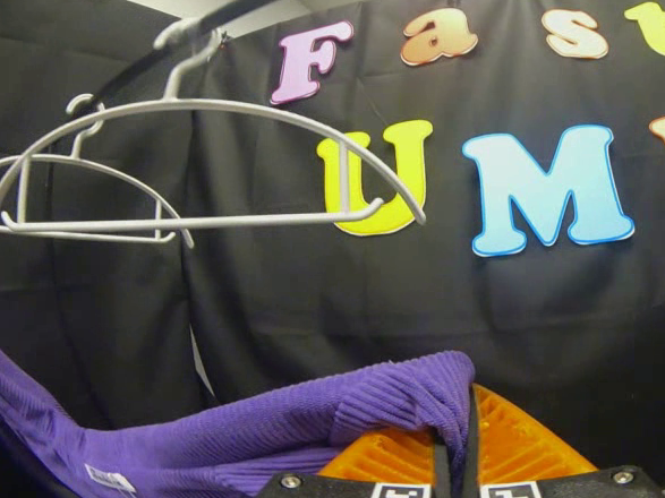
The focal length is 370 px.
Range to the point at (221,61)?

Roughly 46.4 inches.

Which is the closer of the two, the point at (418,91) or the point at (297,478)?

The point at (297,478).

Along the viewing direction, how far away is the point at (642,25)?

Roughly 20.7 inches.

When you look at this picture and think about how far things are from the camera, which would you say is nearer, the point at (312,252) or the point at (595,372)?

The point at (595,372).

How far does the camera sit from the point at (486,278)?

Roughly 27.4 inches.

